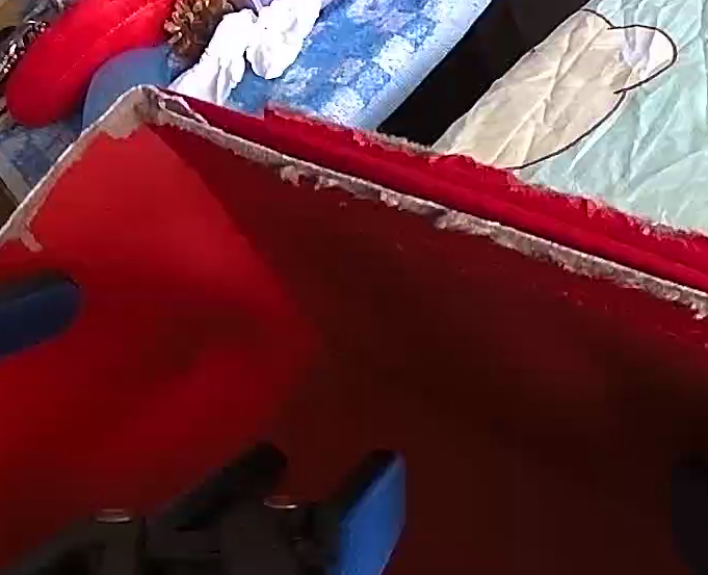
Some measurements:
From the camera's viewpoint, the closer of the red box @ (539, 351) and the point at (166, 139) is the red box @ (539, 351).
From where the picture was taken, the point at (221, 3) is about 49.7 cm away.
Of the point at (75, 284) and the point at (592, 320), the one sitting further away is the point at (75, 284).
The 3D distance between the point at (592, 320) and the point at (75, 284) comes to 14.1 cm.
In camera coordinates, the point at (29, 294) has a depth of 18.7 cm.
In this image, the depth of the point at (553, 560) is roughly 21.0 cm.
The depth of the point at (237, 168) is 18.7 cm.
